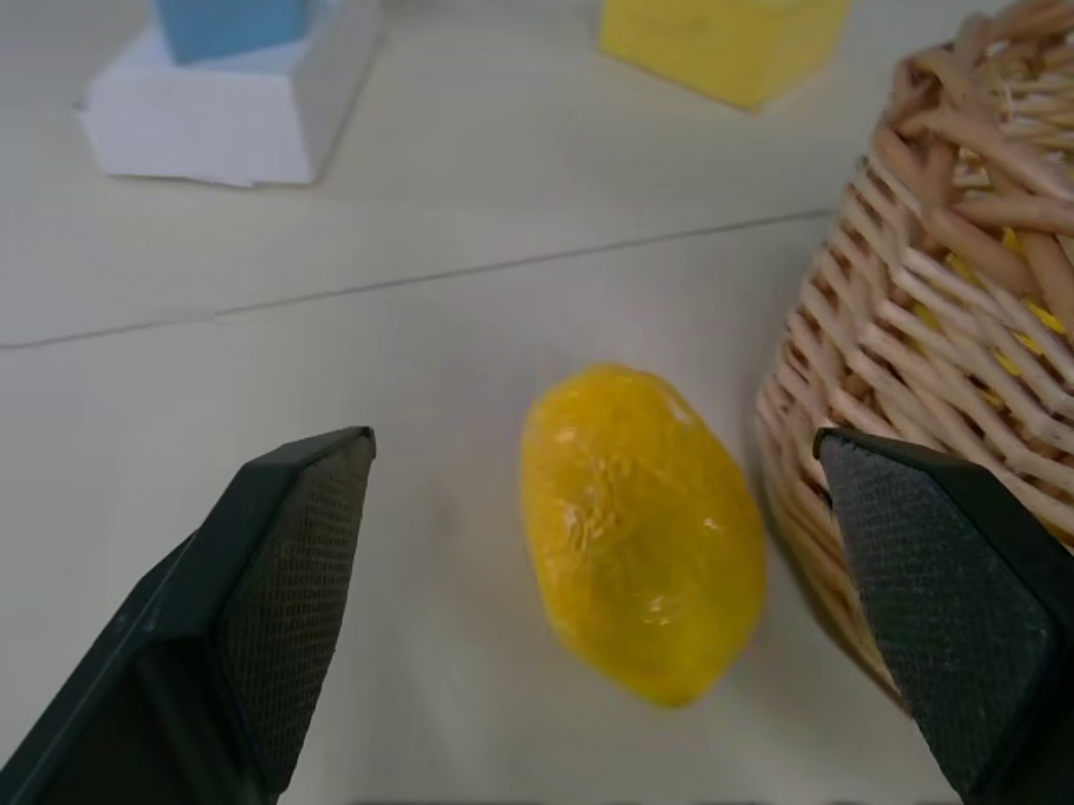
1. Please report the distance between the lens and the yellow lemon near <645, 555>. [centimeters] Round it.
The camera is 13 centimetres from the yellow lemon near <645, 555>.
2. Is the width of the yellow lemon near <645, 555> above 10 centimetres?
No.
3. How big is the yellow lemon near <645, 555> along its longest side in centimeters? Round it.
Approximately 7 centimetres.
